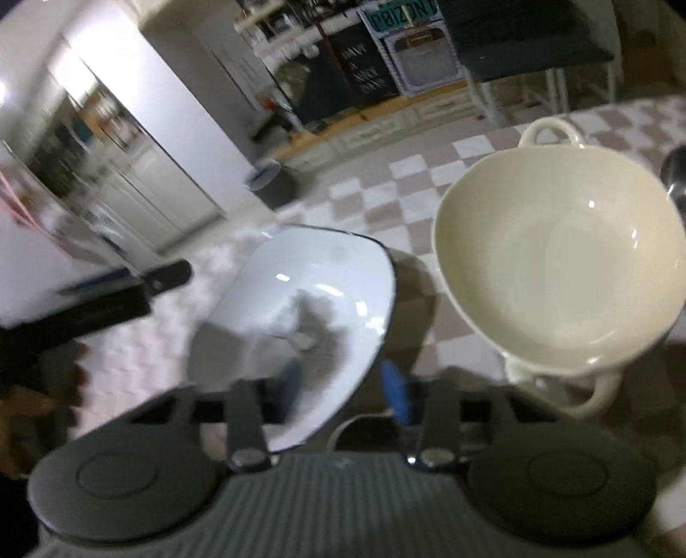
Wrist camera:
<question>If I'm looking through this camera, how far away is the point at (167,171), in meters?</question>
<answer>The estimated depth of the point at (167,171) from the camera is 1.881 meters.</answer>
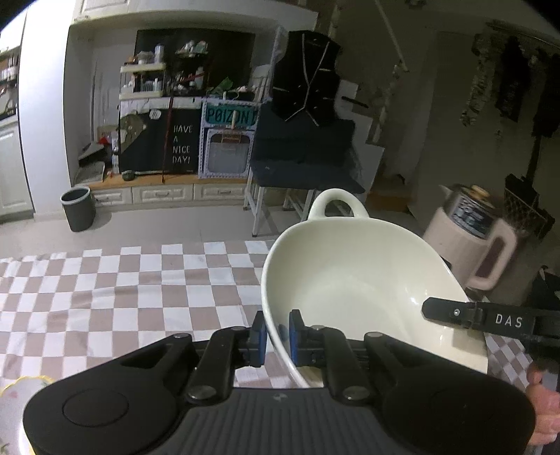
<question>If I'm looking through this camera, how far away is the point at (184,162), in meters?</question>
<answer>The estimated depth of the point at (184,162) from the camera is 1.771 meters.</answer>
